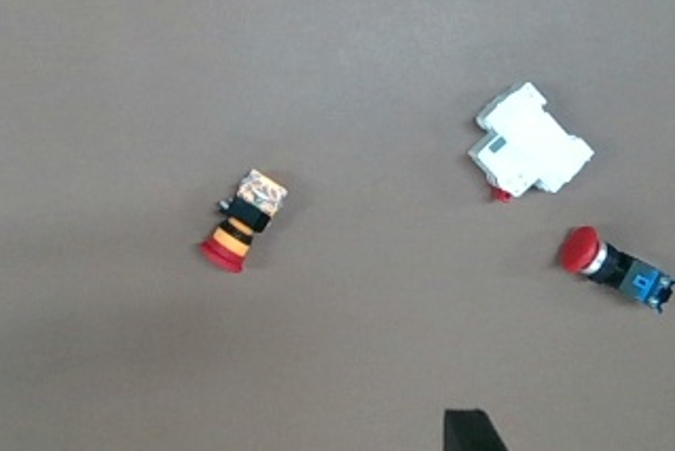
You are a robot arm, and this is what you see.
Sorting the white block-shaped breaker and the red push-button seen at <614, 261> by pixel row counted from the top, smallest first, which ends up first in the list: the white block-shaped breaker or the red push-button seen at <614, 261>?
The white block-shaped breaker.
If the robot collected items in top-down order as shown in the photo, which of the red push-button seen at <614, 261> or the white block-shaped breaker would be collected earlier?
The white block-shaped breaker.
